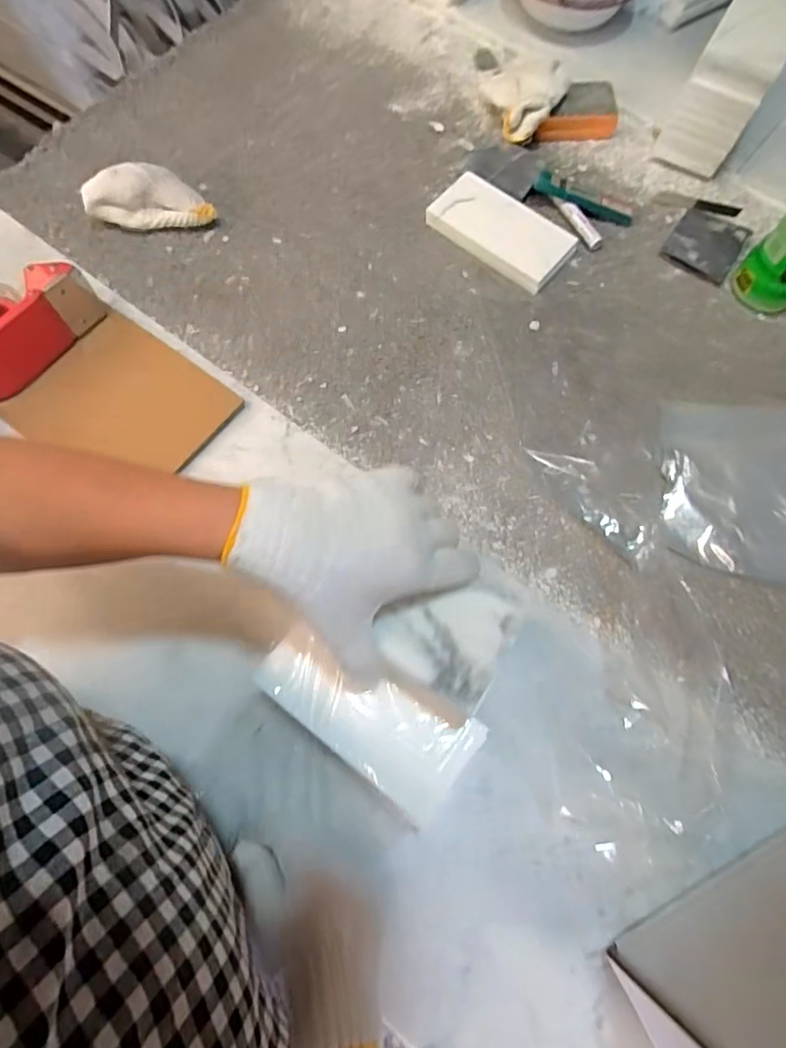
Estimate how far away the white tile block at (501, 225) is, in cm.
60.9
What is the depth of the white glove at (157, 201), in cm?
58.3
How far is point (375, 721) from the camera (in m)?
0.374
